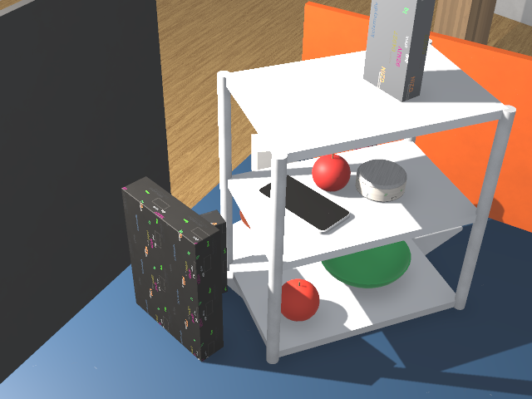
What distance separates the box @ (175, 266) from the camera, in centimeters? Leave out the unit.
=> 116
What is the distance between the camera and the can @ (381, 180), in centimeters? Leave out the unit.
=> 123
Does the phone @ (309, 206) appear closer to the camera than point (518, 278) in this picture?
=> yes
